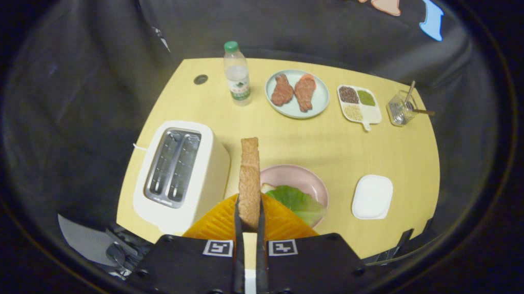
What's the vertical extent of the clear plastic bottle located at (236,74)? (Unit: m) 0.229 m.
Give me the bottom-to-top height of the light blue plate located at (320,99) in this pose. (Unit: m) 0.025 m.
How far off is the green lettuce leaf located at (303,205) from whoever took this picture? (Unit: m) 0.331 m.
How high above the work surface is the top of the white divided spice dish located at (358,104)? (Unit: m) 0.020 m.
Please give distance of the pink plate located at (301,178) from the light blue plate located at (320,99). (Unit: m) 0.293 m.
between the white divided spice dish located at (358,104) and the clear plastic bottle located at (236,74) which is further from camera The white divided spice dish.
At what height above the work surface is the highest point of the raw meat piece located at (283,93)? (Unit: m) 0.023 m.
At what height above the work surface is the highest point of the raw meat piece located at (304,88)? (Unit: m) 0.030 m.
